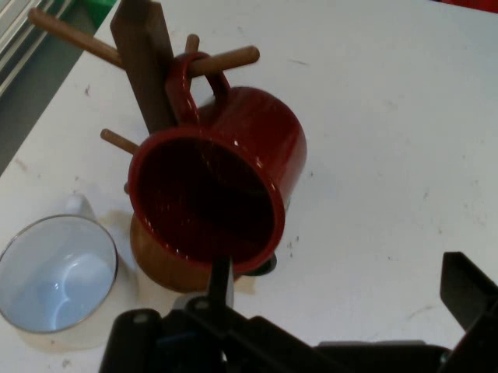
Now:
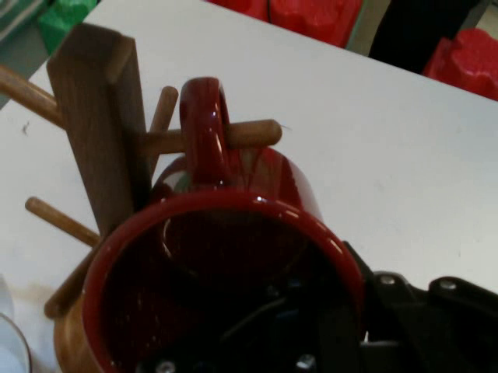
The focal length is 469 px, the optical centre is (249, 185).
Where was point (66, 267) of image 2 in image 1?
hidden
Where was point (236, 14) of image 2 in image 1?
out of view
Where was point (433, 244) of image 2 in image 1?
[439, 153]
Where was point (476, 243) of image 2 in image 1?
[478, 149]
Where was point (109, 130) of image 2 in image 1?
[151, 64]
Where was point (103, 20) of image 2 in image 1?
out of view
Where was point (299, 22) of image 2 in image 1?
out of view
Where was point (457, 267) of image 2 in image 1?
[459, 171]
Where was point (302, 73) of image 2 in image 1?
[317, 15]
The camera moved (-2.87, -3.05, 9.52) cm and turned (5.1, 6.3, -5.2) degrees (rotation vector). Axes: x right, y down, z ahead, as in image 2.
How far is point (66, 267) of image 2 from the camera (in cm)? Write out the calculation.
Match in image 1: hidden, so can't triangulate
Depth by eye ≈ 44.3 cm
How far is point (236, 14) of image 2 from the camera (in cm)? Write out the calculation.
Match in image 1: out of view, so can't triangulate
Depth by eye ≈ 68.5 cm
